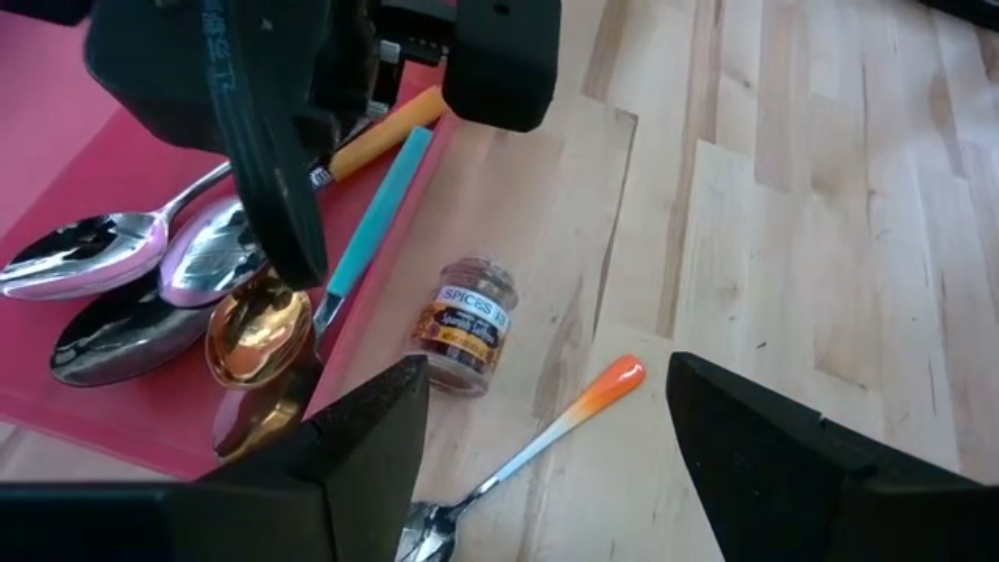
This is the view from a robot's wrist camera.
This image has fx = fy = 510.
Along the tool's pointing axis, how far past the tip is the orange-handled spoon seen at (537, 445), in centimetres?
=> Roughly 10.1 cm ahead of the tips.
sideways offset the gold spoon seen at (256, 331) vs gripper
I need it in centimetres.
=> Estimate: 11.3 cm to the left.
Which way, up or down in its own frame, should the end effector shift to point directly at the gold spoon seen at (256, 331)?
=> Move the gripper down.
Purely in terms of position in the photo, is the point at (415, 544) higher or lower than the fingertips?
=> The point at (415, 544) is lower in the photo.
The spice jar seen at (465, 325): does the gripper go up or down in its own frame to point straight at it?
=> It's down.
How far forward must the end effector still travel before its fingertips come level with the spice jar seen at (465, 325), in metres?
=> About 0.099 m, forward only.
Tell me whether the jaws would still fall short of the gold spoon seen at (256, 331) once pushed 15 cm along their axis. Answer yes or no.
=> No
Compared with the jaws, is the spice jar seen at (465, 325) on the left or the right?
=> Confirmed: left.
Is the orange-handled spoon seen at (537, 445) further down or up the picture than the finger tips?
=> The orange-handled spoon seen at (537, 445) is further down in the picture.
